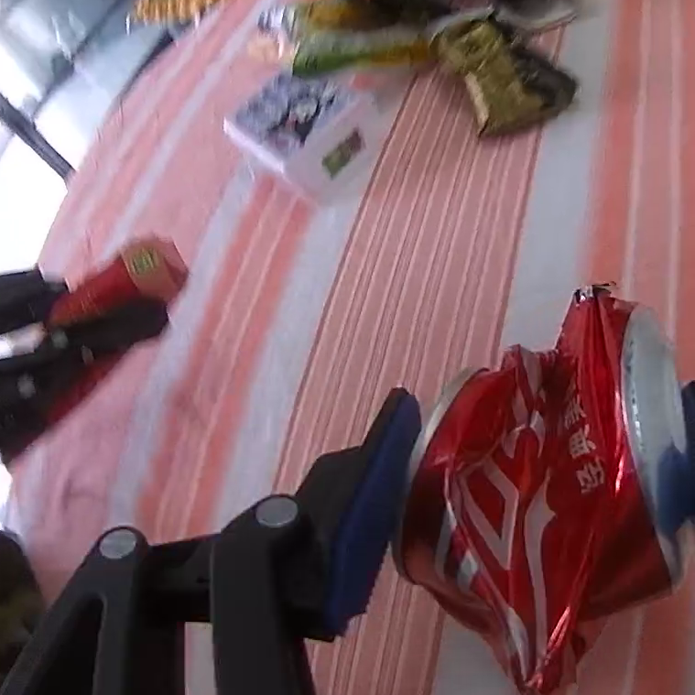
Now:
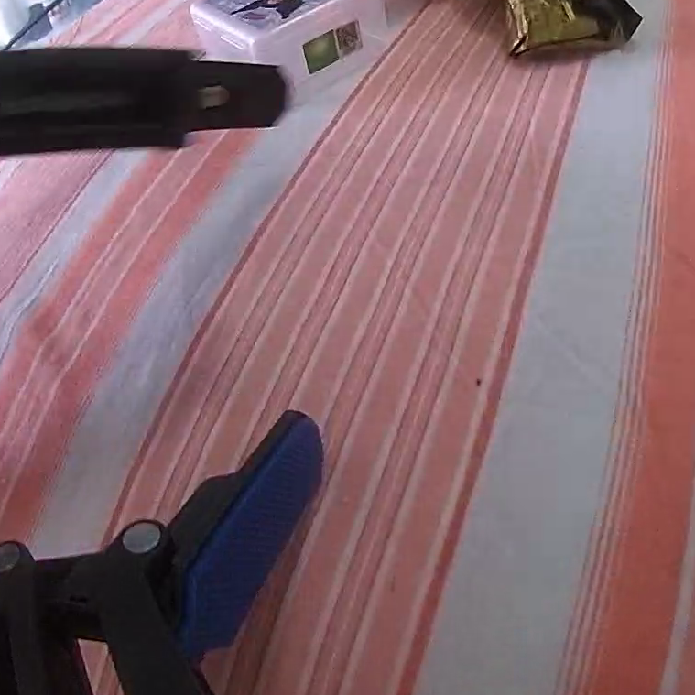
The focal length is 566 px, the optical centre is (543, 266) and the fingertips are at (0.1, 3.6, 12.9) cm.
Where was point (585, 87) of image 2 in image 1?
[538, 159]
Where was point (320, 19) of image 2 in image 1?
[328, 139]
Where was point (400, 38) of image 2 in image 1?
[395, 125]
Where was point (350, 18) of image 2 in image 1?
[351, 128]
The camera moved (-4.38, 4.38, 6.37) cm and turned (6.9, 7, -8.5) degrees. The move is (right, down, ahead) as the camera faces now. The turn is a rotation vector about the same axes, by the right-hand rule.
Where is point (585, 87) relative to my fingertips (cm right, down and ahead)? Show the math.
Same point in image 1: (538, 159)
Lens distortion: small
Without the rotation = (538, 159) rotated by (-6.9, -7, 8.5) degrees = (480, 223)
Disparity in y = 223 - 87 = 136 px
Pixels from centre = 223 - 266 = -43 px
Depth = (focal length * move down - pixels from centre * move ahead) / disparity = (566 * 4.38 - (-43) * 6.37) / 136 = (2479.08 - (-273.91)) / 136 = 2752.99 / 136 = 20.2 cm
Right of the camera ≈ 1.6 cm
Down from the camera ≈ -6.6 cm
Offset = (right, down, depth) - fingertips = (1.6, -6.6, 20.2) - (0.1, 3.6, 12.9) = (1.5, -10.2, 7.3) cm
Between the fingers? no
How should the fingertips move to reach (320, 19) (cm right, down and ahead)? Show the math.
Same point in image 1: (328, 139)
Lens distortion: too large to triangulate
Depth ≈ 18.4 cm
Right of the camera ≈ -8.3 cm
Down from the camera ≈ -9.2 cm
Offset = (right, down, depth) - fingertips = (-8.3, -9.2, 18.4) - (0.1, 3.6, 12.9) = (-8.4, -12.8, 5.5) cm
Between the fingers? no
